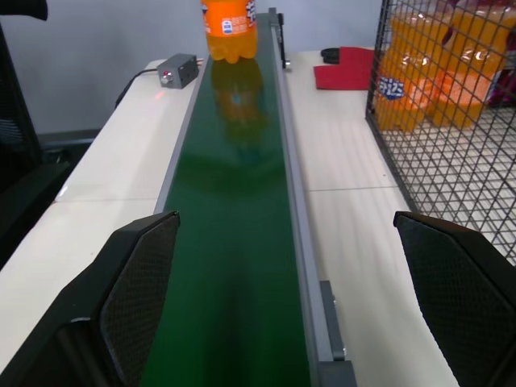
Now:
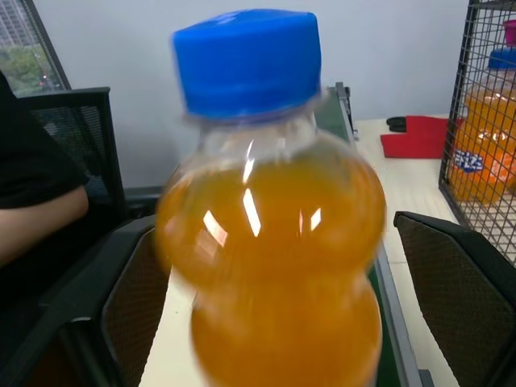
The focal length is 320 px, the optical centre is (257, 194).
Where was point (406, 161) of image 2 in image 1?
[336, 93]
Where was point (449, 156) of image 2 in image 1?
[375, 85]
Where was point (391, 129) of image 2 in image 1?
[325, 61]
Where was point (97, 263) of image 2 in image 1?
on the gripper
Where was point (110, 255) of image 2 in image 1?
on the gripper
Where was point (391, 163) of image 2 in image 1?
[322, 95]
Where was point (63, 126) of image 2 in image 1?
out of view
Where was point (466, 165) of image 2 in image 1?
[389, 92]
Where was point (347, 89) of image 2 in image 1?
[280, 15]
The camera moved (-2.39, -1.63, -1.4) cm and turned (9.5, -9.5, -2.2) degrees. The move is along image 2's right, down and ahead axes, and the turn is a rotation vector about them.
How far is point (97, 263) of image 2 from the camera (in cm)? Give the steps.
In image 1: it moves with the camera, so can't triangulate
Estimated depth ≈ 6.7 cm
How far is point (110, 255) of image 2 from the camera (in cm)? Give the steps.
In image 1: it moves with the camera, so can't triangulate
Estimated depth ≈ 6.9 cm
